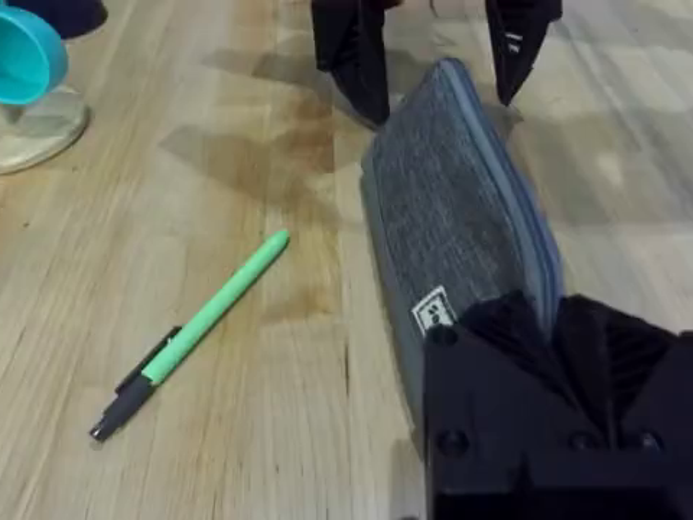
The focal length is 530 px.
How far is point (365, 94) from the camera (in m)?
0.38
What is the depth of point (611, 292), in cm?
30.7
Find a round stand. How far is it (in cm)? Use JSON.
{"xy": [9, 137], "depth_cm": 36.4}
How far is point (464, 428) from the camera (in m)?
0.11
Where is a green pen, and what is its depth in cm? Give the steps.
Location: (160, 363)
Edges: (92, 436), (281, 231)
Span in the image = sqrt((281 - 92)^2 + (436 - 231)^2) = 279 px
Physical span: about 14.1 cm
Distance from the camera = focal length * physical span / span in the image = 530 * 14.1 / 279 = 26.8 cm
